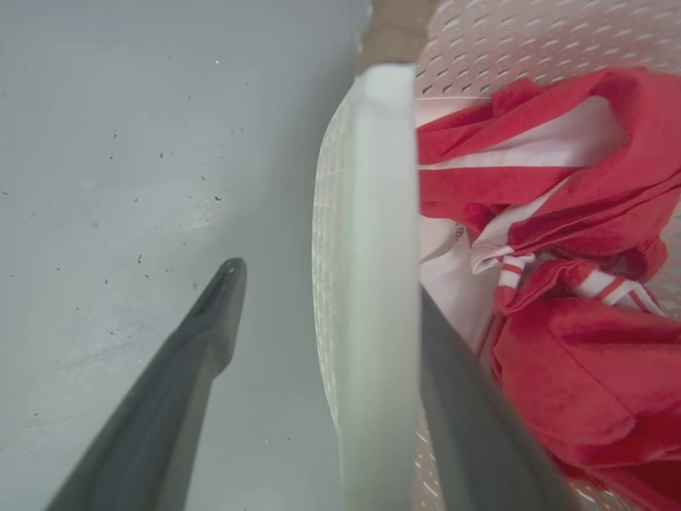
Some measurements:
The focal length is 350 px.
Input: Tell which is farther away: the spot at pixel [143, 343] or the spot at pixel [655, 165].
Output: The spot at pixel [143, 343]
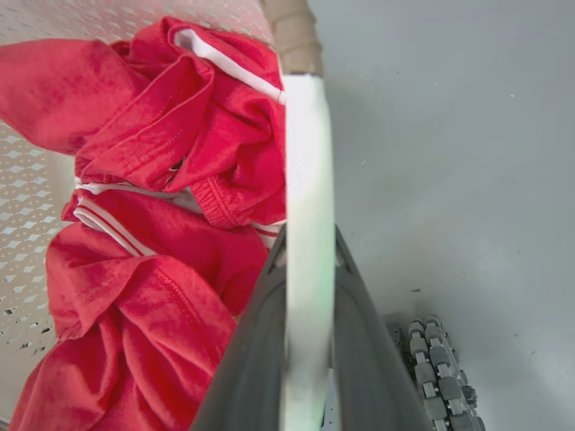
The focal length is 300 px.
Input: Tell which is farther away: the spot at pixel [61, 109] or the spot at pixel [475, 145].
Output: The spot at pixel [475, 145]
